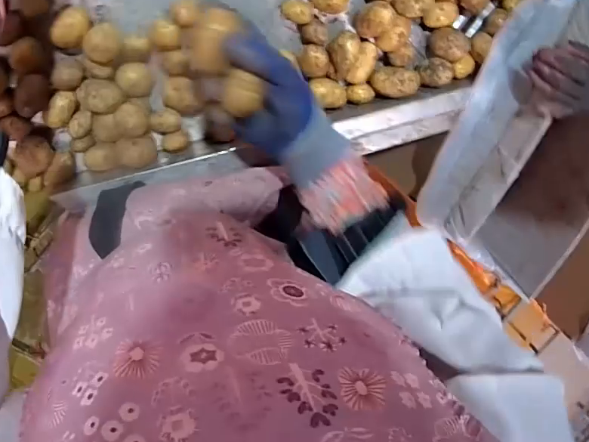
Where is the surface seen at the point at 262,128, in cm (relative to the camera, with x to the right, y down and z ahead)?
(-2.7, -8.0, 40.1)

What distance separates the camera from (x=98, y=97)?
0.451 m

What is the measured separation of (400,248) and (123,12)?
0.379 m

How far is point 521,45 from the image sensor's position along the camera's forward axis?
22.33 inches

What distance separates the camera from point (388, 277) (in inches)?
15.53

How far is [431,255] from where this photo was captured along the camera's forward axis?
15.90 inches

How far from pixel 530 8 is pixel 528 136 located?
18.7cm

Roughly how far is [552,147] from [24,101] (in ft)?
2.925

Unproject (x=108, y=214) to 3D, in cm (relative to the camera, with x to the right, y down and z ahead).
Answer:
(-17.3, -0.4, 41.0)

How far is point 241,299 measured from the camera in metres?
0.257

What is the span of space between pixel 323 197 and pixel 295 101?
8.6cm

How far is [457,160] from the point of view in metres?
0.612

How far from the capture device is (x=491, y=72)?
572 millimetres

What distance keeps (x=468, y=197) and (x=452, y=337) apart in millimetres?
327

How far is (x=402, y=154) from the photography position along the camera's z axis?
0.729 m

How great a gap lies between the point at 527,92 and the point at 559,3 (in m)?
0.154

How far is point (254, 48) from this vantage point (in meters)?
0.357

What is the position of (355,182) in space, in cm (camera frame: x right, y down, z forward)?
(5.5, -3.3, 41.2)
